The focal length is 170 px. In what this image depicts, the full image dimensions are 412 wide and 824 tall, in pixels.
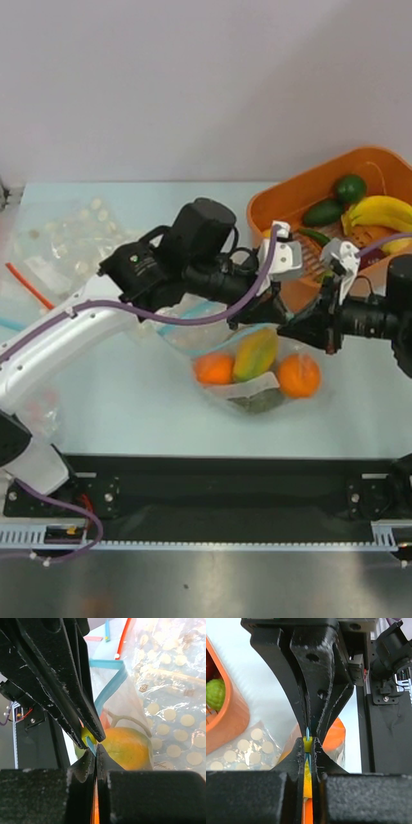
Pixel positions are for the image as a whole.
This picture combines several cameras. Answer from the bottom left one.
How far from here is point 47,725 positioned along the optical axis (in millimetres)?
512

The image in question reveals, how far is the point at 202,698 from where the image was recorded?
42.0cm

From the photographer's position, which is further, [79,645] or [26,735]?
[26,735]

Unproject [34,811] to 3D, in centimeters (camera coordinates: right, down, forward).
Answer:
(-1.3, 1.8, 3.2)

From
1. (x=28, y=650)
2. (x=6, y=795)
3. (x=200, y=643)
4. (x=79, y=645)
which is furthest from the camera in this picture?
(x=200, y=643)

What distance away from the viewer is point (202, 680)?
43.2 centimetres

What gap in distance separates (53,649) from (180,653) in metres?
0.463

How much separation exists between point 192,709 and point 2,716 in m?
0.609

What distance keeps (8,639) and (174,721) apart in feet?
1.329

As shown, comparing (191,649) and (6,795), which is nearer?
(6,795)

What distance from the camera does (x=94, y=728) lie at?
0.393 feet

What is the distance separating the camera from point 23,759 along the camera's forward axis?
0.480 m

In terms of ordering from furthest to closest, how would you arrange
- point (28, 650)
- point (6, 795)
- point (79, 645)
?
point (79, 645), point (28, 650), point (6, 795)

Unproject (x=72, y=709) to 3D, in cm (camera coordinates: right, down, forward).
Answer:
(-2.0, -0.7, 11.2)

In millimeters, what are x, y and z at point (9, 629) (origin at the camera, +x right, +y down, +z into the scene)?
(-40, -39, 70)

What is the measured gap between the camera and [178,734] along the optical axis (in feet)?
1.307

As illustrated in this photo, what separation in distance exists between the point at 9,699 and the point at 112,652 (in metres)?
0.367

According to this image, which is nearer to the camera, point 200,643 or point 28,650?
point 28,650

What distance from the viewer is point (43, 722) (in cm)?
52.0

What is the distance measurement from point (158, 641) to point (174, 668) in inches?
3.74

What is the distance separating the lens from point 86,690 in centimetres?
12.7

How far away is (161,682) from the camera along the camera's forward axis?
1.490 ft

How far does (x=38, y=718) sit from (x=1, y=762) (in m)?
0.172
